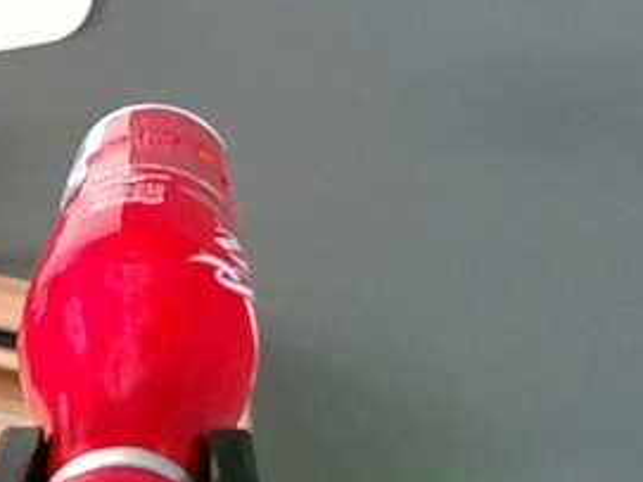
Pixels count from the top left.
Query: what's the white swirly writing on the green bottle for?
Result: the bottle with the white writing is actually red, not green.
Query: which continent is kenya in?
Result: africa
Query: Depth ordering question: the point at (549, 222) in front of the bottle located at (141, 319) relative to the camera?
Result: no
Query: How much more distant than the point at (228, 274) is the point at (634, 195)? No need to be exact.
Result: 46 centimetres
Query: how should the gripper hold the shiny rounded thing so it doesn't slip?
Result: grip it firmly but gently, without crushing it
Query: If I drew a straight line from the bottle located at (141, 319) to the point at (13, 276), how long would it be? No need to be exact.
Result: 48 centimetres
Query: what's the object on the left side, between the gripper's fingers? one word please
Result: bottle
